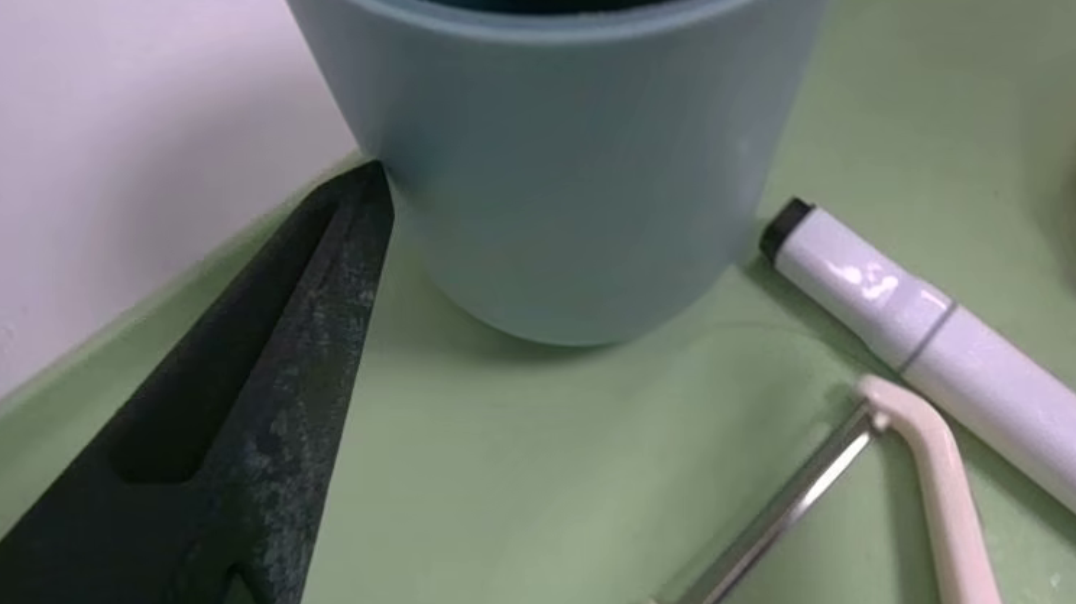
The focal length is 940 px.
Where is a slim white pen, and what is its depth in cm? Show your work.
Position in the image: (1042, 426)
Edges: (1007, 458), (1065, 385)
Apparent size = sqrt((1065 - 1007)^2 + (458 - 385)^2) = 93 px
True size ≈ 1.7 cm
Depth = focal length * true size / apparent size = 940 * 1.7 / 93 = 17.2 cm
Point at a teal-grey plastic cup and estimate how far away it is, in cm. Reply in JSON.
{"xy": [596, 140], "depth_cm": 9.7}
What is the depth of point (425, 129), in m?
0.10
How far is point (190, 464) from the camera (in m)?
0.08
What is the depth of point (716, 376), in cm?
18.2
